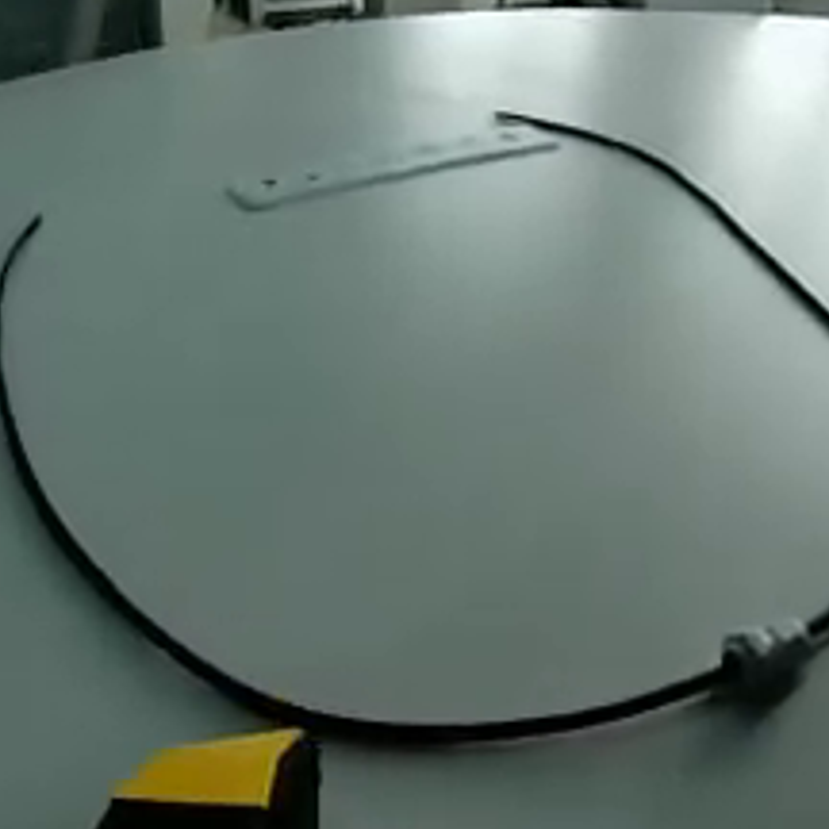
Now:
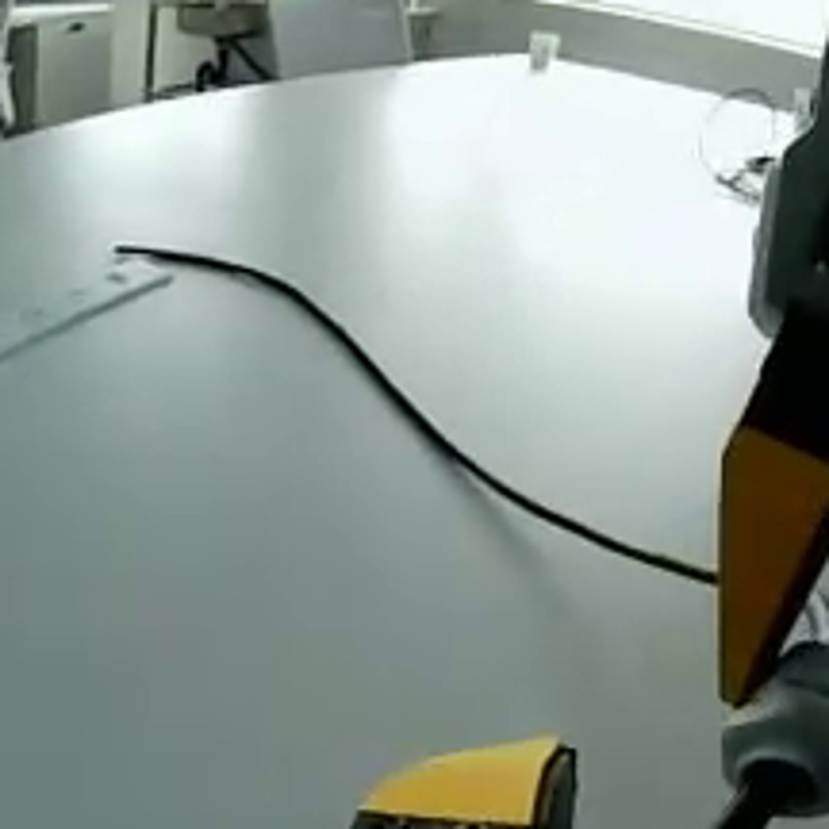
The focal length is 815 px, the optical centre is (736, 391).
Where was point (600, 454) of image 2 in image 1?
out of view
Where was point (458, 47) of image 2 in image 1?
[813, 7]
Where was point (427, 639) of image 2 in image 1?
[751, 426]
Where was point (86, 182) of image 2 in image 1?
[470, 57]
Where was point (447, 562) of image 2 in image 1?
[776, 382]
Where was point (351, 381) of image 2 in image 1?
[713, 247]
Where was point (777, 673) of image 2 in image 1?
moved
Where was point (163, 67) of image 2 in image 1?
out of view
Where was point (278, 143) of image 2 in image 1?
[649, 58]
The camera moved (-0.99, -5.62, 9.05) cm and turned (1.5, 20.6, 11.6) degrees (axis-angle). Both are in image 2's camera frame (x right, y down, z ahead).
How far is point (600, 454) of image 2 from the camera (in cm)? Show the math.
Match in image 1: out of view, so can't triangulate
Estimated depth ≈ 43.5 cm
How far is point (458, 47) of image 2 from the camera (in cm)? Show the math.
Match in image 1: (813, 7)
Lens distortion: too large to triangulate
Estimated depth ≈ 253.5 cm
